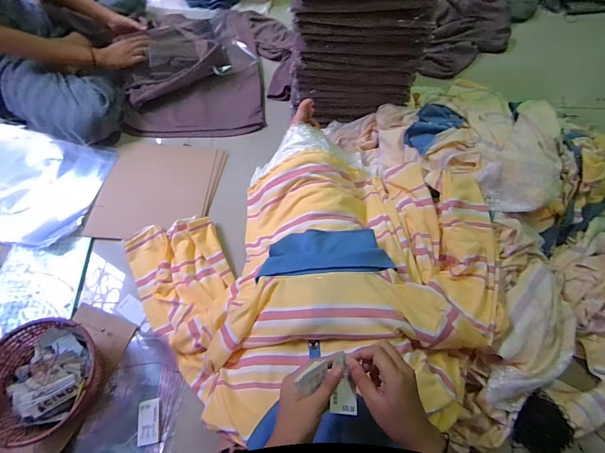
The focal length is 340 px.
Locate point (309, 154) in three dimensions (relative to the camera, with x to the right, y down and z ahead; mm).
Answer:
(14, -144, 674)

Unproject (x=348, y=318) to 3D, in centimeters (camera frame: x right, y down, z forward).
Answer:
(6.9, 13.9, 50.9)

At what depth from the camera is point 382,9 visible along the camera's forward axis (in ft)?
2.138

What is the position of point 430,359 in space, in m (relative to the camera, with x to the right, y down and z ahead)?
(0.208, 0.216, 0.549)

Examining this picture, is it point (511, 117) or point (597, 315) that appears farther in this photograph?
point (511, 117)

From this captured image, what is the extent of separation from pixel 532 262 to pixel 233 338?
57.9cm

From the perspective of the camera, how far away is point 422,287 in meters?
0.562

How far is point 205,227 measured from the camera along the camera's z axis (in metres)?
0.740

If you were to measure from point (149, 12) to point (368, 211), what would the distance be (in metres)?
1.029

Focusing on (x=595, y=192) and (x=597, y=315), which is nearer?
(x=597, y=315)

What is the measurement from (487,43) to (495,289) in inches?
33.77

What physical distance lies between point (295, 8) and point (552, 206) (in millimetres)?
667

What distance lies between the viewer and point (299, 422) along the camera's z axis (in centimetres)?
37.0

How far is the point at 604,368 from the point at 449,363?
0.321 meters

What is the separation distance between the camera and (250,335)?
0.548 metres

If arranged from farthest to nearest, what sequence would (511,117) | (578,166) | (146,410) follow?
1. (511,117)
2. (578,166)
3. (146,410)

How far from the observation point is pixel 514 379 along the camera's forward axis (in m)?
0.560

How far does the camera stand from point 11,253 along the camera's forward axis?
0.727 m

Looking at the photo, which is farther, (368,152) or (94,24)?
(94,24)

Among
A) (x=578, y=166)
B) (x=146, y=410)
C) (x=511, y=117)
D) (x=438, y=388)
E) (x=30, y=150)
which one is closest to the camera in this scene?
(x=438, y=388)

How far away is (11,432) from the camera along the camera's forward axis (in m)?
0.569

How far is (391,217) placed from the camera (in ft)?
2.212

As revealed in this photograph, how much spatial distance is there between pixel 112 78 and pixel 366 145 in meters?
0.732
